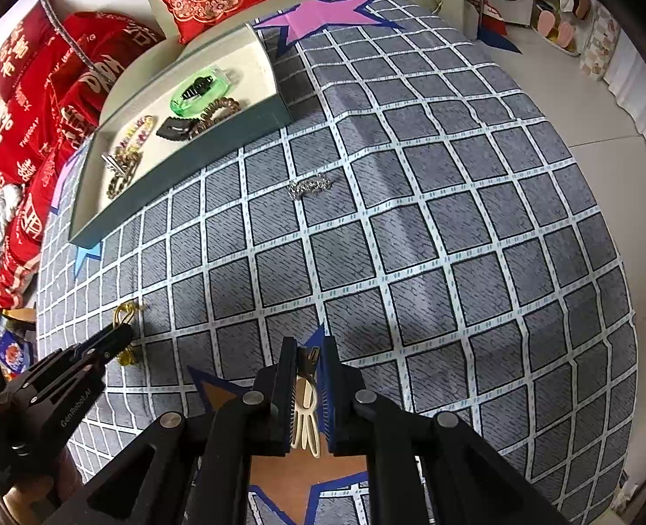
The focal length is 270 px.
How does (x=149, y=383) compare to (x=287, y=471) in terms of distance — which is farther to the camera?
(x=149, y=383)

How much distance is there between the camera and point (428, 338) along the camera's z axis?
0.456 ft

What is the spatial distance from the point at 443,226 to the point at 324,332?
3.79 inches

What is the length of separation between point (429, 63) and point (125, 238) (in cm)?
34.9

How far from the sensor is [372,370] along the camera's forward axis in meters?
0.142

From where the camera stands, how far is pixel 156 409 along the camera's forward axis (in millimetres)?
166

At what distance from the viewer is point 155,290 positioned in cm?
19.3

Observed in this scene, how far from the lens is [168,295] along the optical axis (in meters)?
0.188

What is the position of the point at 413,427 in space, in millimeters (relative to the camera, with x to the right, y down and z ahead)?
(27, 46, 63)

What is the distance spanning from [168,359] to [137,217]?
0.149m

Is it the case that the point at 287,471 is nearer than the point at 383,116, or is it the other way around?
the point at 287,471

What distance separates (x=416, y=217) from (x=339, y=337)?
0.086 m

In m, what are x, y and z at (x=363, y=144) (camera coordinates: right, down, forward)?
(0.029, -0.084, 0.177)

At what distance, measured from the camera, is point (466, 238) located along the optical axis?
0.483 ft

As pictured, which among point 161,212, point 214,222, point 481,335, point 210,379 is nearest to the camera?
point 481,335

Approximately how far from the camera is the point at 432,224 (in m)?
0.155

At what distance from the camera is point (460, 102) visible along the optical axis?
0.172m

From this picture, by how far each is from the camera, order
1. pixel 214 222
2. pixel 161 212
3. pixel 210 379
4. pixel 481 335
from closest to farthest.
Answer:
pixel 481 335
pixel 210 379
pixel 214 222
pixel 161 212

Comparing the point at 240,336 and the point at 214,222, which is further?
the point at 214,222

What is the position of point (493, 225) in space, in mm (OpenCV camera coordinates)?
(108, -25, 145)

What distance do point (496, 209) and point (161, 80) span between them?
41.8 cm

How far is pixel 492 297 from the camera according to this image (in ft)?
0.444

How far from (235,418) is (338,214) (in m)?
0.136
